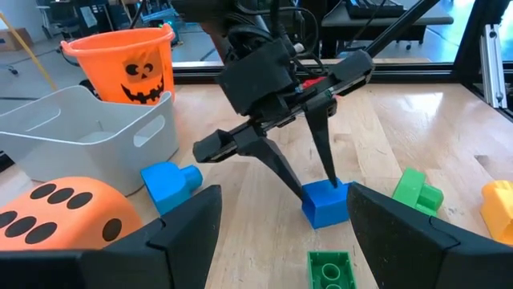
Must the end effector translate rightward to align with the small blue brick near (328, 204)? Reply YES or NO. YES
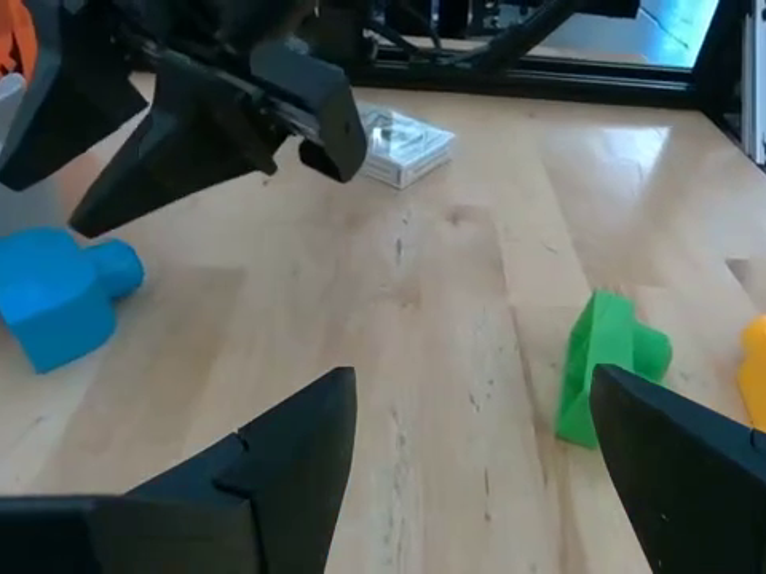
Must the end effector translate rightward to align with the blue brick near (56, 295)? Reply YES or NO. NO
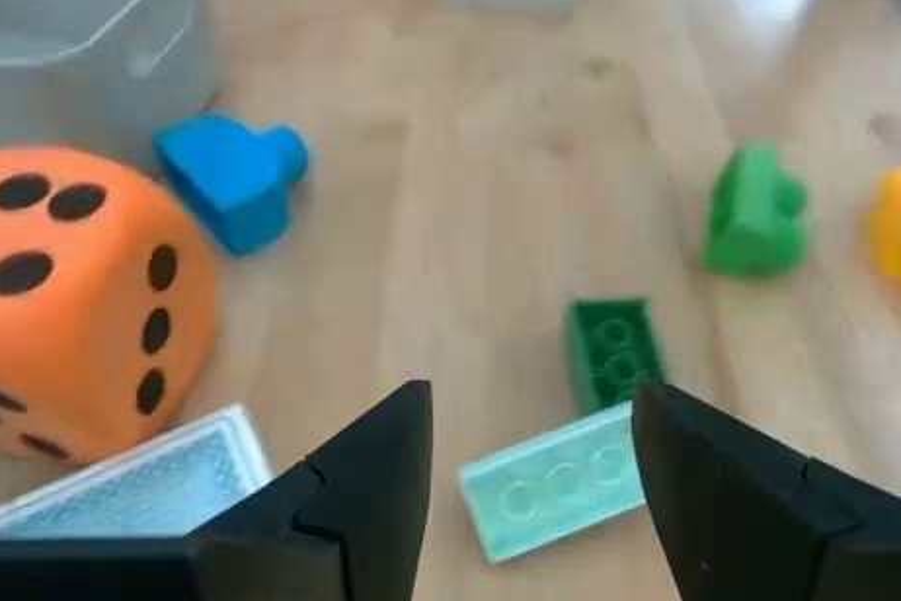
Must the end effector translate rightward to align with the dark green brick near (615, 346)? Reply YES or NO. YES
